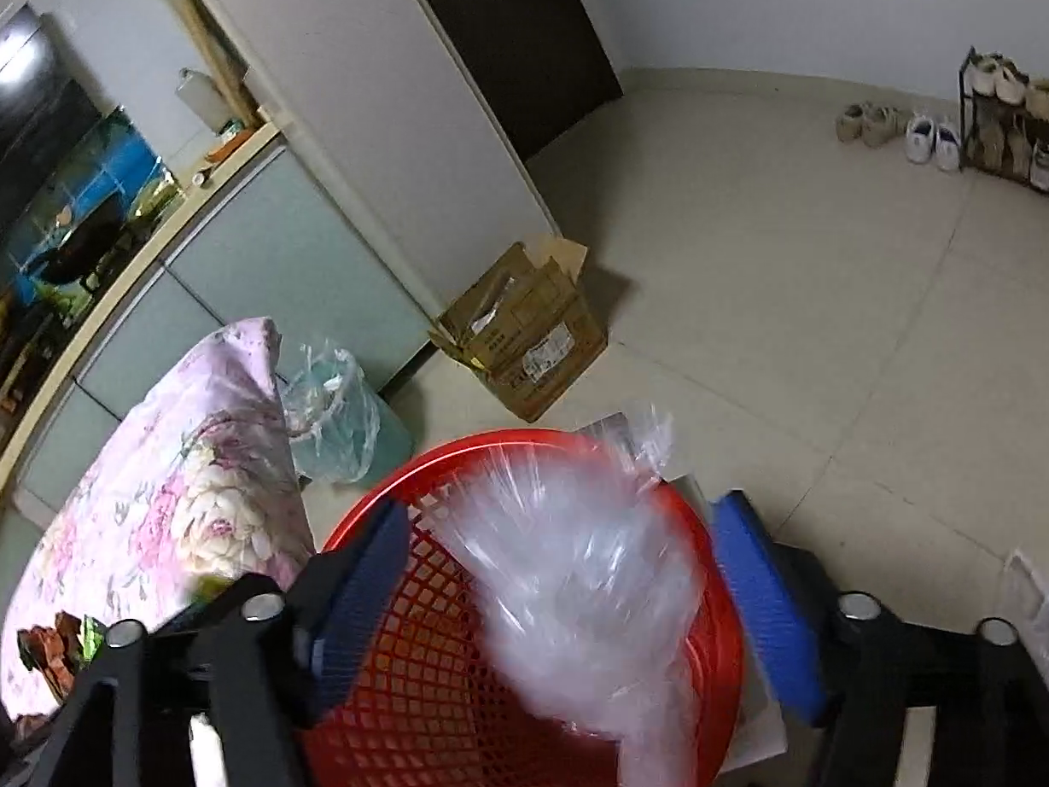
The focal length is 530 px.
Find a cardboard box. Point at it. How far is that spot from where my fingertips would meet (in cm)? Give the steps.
Where the fingertips would meet: pixel (565, 517), depth ≈ 12.9 cm
Cardboard box: pixel (521, 329), depth ≈ 102.5 cm
Ahead = object depth - fingertip depth = 102.5 - 12.9 = 89.6 cm
Right of the fingertips ≈ -7.8 cm
Down from the fingertips ≈ -11.9 cm
Total distance = sqrt(ahead^2 + right^2 + down^2) = sqrt(89.6^2 + (-7.8)^2 + (-11.9)^2) = 90.7 cm
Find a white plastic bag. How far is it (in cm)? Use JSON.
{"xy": [588, 580], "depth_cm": 15.5}
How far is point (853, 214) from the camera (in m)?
1.108
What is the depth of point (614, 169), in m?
1.670
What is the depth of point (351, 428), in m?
1.074
